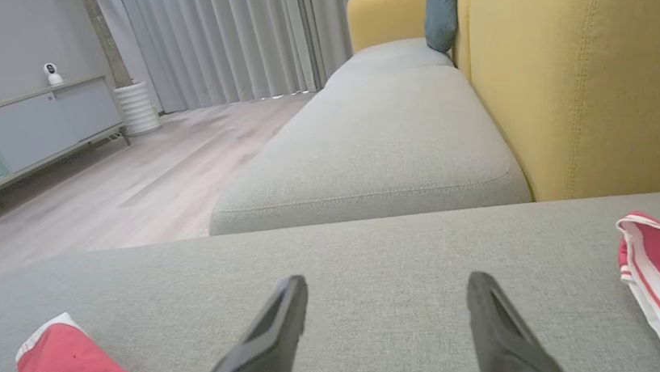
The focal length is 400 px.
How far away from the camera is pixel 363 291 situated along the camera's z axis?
0.33 meters

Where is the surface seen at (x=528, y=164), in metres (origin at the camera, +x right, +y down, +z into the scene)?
(0.332, -0.038, 0.644)

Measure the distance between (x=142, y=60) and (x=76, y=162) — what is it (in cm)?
153.0

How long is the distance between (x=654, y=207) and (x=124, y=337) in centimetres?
52.9

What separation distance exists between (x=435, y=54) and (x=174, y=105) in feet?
10.43

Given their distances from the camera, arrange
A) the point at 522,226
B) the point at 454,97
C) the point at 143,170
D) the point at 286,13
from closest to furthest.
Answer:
the point at 522,226 < the point at 454,97 < the point at 143,170 < the point at 286,13

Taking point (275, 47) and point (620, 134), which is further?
point (275, 47)

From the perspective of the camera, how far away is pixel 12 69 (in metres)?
2.92

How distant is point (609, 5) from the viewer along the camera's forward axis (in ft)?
1.47

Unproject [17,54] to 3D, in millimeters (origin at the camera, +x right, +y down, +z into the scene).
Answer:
(-2036, -843, 2970)

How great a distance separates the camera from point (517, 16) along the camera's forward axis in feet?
2.37

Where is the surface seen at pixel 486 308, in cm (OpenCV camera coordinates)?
(3.7, 2.8, 8.7)

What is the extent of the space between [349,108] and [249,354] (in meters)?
1.05

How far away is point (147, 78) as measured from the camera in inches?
169.13

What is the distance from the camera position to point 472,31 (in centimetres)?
139.1

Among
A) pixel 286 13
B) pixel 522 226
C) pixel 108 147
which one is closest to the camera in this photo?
pixel 522 226

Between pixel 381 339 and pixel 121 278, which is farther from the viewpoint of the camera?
pixel 121 278

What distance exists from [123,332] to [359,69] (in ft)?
5.40

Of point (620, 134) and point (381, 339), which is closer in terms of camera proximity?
point (381, 339)

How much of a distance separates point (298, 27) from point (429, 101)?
303.9 centimetres

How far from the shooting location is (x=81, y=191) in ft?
7.82

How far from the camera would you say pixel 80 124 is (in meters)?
2.89

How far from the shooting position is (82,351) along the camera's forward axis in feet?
1.00
